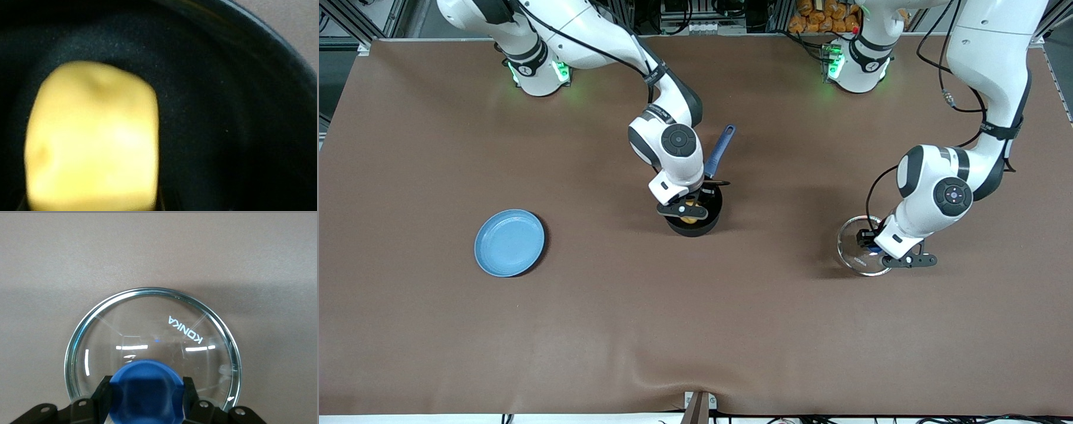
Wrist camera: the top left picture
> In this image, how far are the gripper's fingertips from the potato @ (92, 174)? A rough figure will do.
About 4 cm straight-line.
